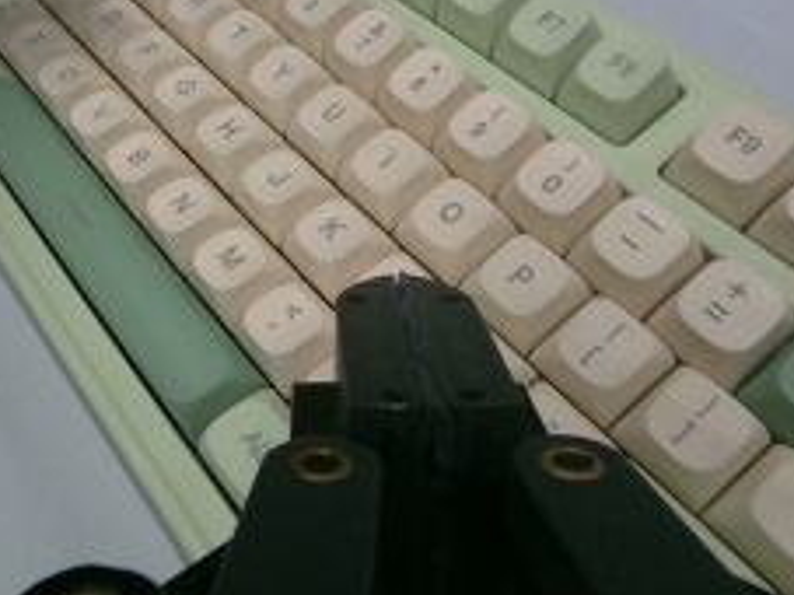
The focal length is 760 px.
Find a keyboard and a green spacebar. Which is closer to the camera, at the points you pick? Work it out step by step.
Keyboard: pixel (274, 99), depth ≈ 17.6 cm
Green spacebar: pixel (190, 362), depth ≈ 14.5 cm
Comparison: 14.5 < 17.6
Answer: green spacebar
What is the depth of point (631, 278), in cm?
13.4
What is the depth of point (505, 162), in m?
0.153
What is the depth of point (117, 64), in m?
0.194
